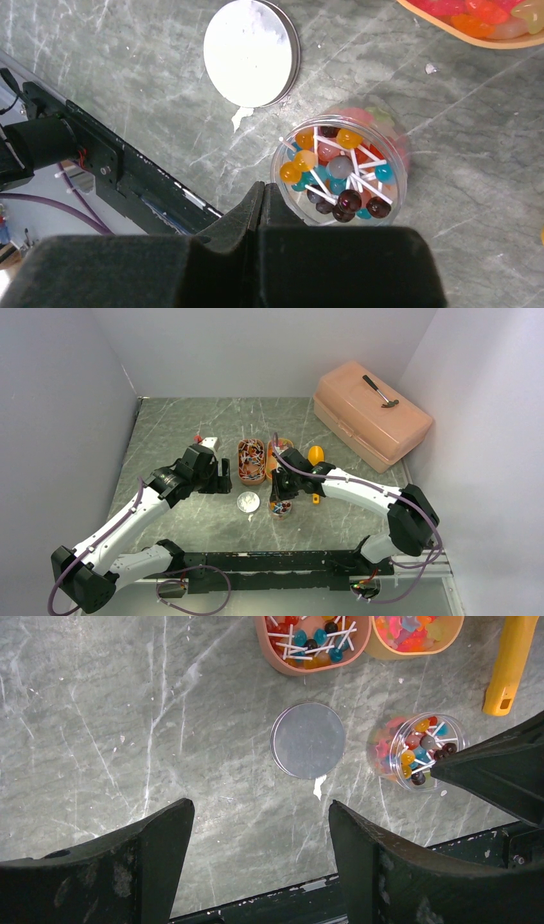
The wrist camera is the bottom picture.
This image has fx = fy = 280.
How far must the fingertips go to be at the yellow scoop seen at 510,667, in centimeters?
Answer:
34.9 centimeters away.
